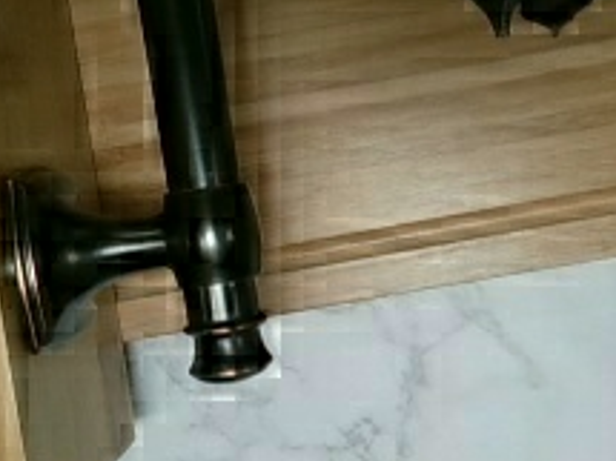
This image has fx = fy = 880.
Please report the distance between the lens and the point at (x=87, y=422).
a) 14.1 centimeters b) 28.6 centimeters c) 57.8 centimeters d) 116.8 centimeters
b

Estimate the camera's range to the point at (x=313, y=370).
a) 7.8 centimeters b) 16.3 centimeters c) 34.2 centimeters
c

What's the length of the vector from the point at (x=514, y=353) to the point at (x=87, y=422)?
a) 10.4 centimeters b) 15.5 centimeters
b

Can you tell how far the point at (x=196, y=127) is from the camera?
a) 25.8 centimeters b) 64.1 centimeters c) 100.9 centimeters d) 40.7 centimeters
a

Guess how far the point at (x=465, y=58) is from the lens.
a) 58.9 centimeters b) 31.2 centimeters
b

